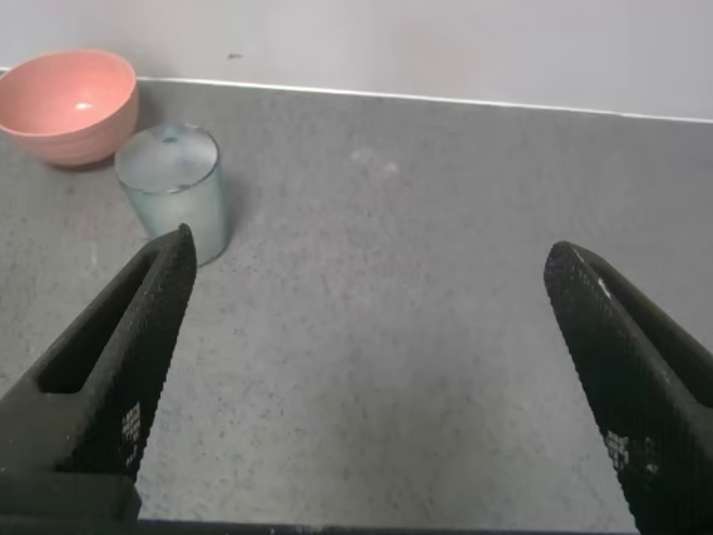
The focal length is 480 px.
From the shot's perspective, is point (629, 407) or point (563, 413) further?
point (563, 413)

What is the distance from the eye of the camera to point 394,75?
60.1 centimetres

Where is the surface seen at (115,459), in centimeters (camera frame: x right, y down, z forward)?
(-3.9, 3.1, 7.5)

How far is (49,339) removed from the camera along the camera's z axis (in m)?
0.395

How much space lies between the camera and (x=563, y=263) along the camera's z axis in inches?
4.54

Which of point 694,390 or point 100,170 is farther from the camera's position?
point 100,170

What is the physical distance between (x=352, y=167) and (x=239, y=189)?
12.7 centimetres

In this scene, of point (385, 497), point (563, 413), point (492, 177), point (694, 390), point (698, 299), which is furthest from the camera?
point (492, 177)

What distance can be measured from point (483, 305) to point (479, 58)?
313 mm

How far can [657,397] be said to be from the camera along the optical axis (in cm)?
8.1

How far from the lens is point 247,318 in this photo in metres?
0.421

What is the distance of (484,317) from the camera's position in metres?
0.440

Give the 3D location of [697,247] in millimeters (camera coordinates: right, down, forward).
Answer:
(346, -20, 506)

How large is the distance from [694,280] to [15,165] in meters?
0.714

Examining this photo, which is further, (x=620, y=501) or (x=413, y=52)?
(x=413, y=52)

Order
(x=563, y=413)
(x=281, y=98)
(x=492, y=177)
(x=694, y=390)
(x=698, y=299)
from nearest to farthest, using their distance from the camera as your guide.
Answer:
(x=694, y=390)
(x=563, y=413)
(x=698, y=299)
(x=492, y=177)
(x=281, y=98)

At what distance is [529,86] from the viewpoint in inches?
23.87

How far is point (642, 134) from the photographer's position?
608 mm

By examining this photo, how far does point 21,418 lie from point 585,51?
0.651 meters

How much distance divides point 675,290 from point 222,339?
1.394ft

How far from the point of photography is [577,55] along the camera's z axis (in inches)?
22.61

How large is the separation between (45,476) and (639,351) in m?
0.094

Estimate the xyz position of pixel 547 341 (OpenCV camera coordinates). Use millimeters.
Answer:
(166, 64, 430)
